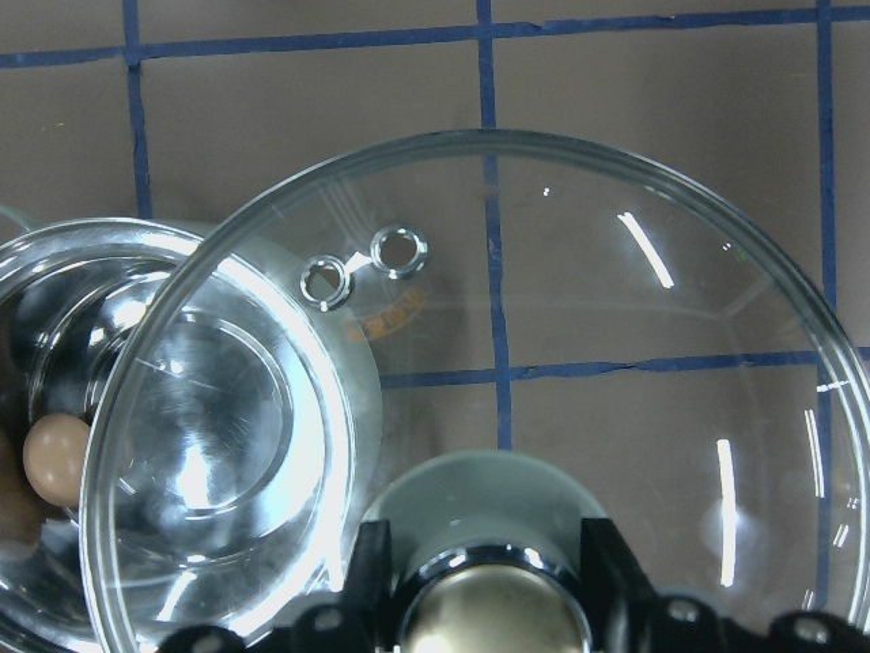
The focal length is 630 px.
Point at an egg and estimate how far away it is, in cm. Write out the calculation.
Position in the image: (56, 442)
Edge pixels: (46, 501), (60, 414)
Apparent size = sqrt((60 - 46)^2 + (501 - 414)^2) = 88 px
True size ≈ 5.2 cm
Distance from the camera = focal length * true size / apparent size = 630 * 5.2 / 88 = 37.2 cm
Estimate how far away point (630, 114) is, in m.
0.433
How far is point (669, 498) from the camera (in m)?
0.455
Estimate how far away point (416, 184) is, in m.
0.408
